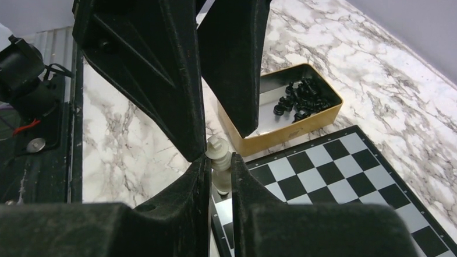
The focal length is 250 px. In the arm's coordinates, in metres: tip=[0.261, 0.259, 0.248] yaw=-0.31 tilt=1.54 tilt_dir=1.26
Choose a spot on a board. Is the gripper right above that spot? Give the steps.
Board: at (333, 169)
Going straight down, the gripper lands at: (221, 158)
Error right in the picture ≈ 0.159 m
Error up in the picture ≈ 0.106 m (measured in the arm's xy plane; from this camera angle, the point appears below the landing spot)
Picture right, in the arm's axes = (cos(yaw), sin(yaw)) = (cos(-0.31), sin(-0.31)) = (0.952, -0.305)
Picture up, in the arm's axes = (-sin(yaw), cos(yaw)) = (0.305, 0.952)
Move = error right · picture right + error up · picture up = 0.159 · (0.952, -0.305) + 0.106 · (0.305, 0.952) = (0.184, 0.052) m
Target = tip + move = (0.261, 0.259) + (0.184, 0.052) = (0.445, 0.311) m
Distance to move = √(0.184² + 0.052²) = 0.191 m
Lined up (within 0.02 m)? 0.191 ≥ 0.02, so no
